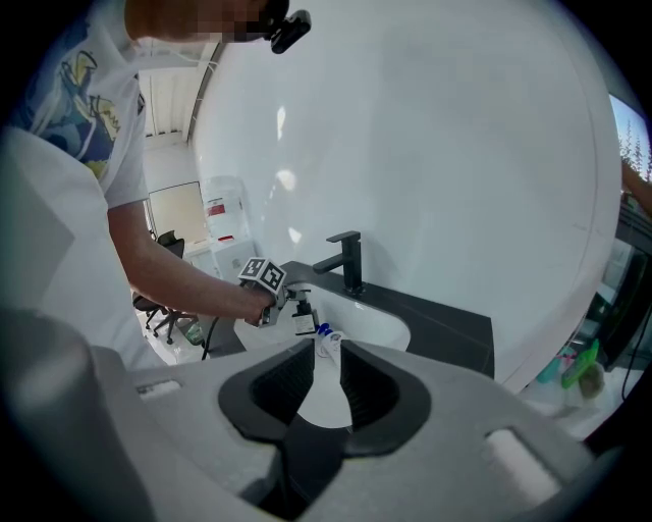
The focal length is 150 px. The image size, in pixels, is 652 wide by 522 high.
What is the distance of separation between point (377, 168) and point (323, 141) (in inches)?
8.50

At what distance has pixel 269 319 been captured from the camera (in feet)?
1.152

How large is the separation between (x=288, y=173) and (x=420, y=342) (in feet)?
2.360

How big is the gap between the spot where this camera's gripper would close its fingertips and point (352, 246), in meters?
0.347

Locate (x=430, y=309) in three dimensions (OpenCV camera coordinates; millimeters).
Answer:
(273, 126, 357)

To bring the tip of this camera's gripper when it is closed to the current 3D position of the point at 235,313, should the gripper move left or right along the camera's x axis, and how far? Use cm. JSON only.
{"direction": "left", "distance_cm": 18.9}

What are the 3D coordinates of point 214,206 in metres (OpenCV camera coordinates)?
(-0.726, -0.357, 0.825)

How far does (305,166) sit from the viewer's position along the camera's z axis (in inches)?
20.41

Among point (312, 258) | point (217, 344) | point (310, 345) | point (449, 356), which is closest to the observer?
point (310, 345)

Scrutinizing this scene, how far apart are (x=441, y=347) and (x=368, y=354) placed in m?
0.302

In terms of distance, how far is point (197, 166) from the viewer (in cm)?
185.8

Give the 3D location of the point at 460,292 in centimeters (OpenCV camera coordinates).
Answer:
(35.0, 7.9, 32.7)

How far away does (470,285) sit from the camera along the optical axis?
307 millimetres

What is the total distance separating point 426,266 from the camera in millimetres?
375

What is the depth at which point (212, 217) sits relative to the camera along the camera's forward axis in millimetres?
858

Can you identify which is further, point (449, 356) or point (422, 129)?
point (422, 129)

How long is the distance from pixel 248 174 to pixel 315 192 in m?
0.587

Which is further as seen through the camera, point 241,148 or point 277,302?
point 241,148

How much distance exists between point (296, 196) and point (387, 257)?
43.1cm

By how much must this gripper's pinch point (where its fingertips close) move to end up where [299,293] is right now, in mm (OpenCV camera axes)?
(-78, 38, 336)

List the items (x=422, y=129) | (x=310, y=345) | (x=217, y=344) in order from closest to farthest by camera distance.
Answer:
(x=310, y=345) < (x=422, y=129) < (x=217, y=344)

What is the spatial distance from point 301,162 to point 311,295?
1.666 feet

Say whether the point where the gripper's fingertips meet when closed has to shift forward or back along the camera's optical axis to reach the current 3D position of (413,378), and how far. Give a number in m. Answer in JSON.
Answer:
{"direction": "back", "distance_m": 0.054}

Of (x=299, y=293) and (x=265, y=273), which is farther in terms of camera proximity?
(x=299, y=293)

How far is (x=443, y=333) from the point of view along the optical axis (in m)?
0.281

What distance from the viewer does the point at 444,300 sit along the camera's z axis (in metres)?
0.362

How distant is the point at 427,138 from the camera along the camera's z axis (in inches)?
10.27
